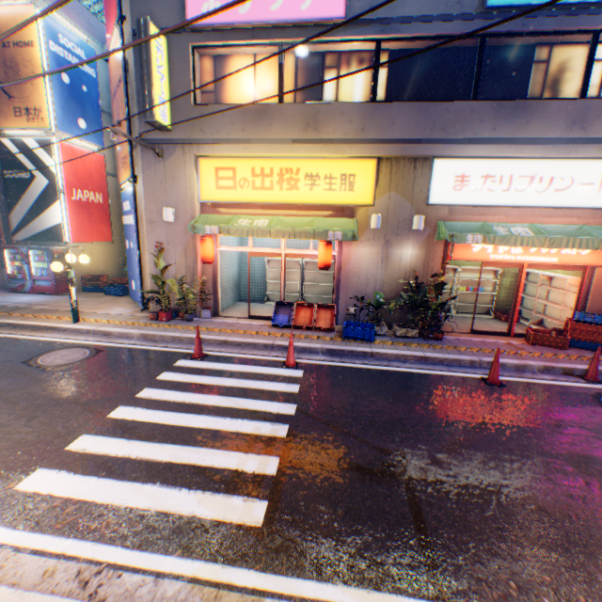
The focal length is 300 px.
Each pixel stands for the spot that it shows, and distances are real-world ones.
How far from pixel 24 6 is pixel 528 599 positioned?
21.0 meters

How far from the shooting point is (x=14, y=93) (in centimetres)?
1237

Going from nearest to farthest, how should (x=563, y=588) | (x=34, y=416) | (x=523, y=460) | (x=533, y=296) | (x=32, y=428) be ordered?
(x=563, y=588) → (x=523, y=460) → (x=32, y=428) → (x=34, y=416) → (x=533, y=296)

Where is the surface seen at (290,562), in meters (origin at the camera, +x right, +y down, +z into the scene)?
(-0.11, 2.63, 3.02)

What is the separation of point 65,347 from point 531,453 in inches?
420

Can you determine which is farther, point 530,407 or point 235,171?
point 235,171

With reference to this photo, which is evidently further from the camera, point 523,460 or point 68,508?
point 523,460

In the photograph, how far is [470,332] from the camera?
10.0 metres

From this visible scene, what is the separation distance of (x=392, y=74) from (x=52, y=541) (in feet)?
39.9

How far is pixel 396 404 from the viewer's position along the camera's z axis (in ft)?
19.6

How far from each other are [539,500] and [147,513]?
15.9 ft

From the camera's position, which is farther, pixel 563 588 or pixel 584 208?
pixel 584 208

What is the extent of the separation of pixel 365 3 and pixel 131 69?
24.1 feet

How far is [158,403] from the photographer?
5699 millimetres

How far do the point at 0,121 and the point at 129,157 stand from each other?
7.74 meters

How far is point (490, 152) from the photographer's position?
848cm

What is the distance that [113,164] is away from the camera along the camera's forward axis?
1598 cm

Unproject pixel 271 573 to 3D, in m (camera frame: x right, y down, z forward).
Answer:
(-0.29, 2.65, 2.93)

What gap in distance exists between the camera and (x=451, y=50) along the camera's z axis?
8.64m

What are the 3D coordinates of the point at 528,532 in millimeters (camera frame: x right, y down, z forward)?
(2587, 2640, 3428)

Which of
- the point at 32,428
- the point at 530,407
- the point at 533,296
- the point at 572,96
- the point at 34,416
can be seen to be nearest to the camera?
the point at 32,428

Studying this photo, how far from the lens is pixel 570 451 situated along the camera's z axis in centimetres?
479

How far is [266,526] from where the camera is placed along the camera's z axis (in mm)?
3395
